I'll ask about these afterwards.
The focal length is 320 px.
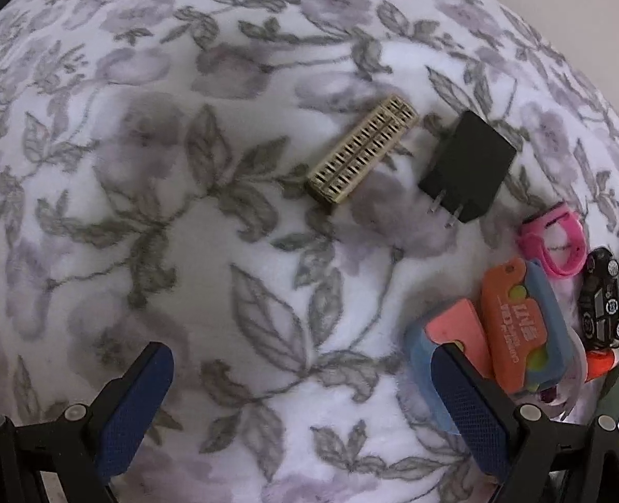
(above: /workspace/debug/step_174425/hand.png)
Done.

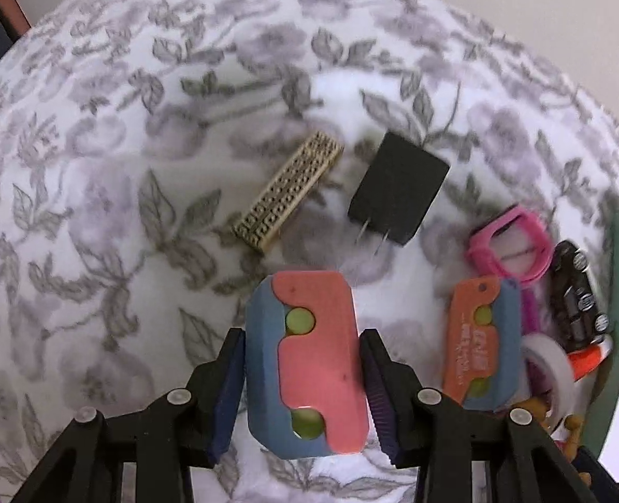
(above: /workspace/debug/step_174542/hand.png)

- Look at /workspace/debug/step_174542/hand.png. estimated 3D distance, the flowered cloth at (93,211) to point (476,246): 24.3 cm
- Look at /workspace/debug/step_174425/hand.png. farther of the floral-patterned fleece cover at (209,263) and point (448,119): point (448,119)
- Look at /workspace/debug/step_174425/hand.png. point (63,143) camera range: 15.3 cm
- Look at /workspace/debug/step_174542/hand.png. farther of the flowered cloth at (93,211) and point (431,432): the flowered cloth at (93,211)
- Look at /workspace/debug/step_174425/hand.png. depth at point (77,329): 13.4 cm
